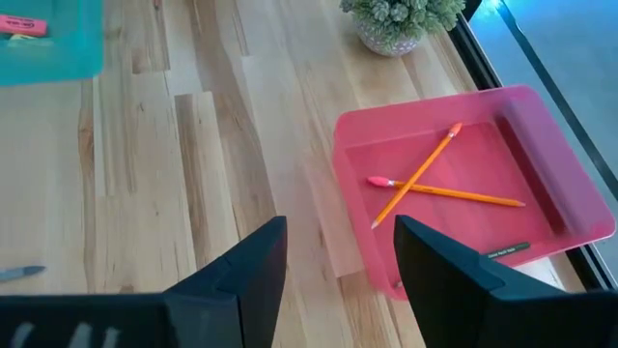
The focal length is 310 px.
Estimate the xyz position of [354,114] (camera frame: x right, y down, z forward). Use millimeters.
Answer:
(44, -66, 339)

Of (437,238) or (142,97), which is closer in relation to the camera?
(437,238)

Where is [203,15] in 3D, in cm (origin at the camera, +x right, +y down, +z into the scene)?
(-15.1, -21.7, 42.4)

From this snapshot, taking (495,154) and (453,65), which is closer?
(495,154)

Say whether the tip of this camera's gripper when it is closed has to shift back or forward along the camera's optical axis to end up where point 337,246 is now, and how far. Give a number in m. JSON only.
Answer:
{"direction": "forward", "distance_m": 0.223}

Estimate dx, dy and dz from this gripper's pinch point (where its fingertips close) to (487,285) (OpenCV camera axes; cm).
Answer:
(2.4, 0.3, -4.8)

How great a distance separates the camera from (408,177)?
1.230ft

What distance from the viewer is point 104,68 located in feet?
1.222

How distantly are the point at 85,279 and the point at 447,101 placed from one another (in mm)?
415

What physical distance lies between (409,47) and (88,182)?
42.2cm

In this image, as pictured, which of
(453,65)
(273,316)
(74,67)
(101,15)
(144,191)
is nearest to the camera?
(273,316)

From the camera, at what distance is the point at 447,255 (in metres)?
0.075

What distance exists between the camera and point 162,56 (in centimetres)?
39.1

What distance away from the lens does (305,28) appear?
1.447ft

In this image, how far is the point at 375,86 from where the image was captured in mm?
421

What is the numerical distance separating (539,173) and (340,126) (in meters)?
0.253

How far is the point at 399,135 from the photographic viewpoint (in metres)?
0.384

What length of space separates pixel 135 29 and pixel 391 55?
341mm

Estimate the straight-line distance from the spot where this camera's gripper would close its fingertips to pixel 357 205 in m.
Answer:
0.229

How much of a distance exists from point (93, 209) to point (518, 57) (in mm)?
2164

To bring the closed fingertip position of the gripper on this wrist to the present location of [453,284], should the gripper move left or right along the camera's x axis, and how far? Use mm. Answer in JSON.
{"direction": "right", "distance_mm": 21}

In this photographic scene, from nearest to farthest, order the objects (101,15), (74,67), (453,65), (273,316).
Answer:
(273,316), (74,67), (101,15), (453,65)

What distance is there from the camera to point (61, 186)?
314mm

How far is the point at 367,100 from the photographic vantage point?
411 mm

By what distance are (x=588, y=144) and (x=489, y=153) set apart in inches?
66.95

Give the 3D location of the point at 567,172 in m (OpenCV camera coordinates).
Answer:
(0.285, -0.003, 0.349)

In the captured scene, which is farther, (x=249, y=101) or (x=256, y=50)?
(x=256, y=50)
